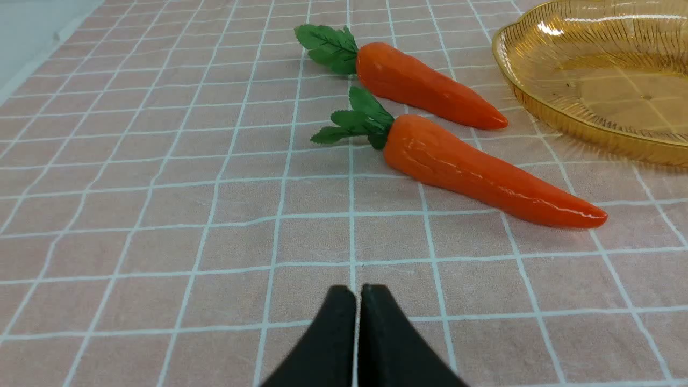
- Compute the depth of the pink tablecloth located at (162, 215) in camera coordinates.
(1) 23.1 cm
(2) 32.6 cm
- (2)
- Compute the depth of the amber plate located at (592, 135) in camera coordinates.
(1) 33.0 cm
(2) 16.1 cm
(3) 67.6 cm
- (1)
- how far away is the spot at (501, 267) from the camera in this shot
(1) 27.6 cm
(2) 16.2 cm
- (1)
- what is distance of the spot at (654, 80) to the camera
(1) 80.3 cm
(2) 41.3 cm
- (2)
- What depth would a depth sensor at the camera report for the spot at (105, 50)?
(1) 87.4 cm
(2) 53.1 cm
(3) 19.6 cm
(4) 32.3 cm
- (2)
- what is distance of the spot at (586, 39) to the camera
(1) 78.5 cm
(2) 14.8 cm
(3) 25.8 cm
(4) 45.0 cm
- (4)
